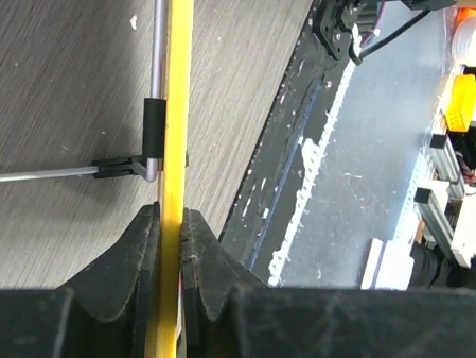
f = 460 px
Q1. How far laterally do the gripper fingers have to travel to be aligned with the yellow strip at (176, 150)? (Unit: cm)
A1. For the yellow strip at (176, 150): 0.3 cm to the right.

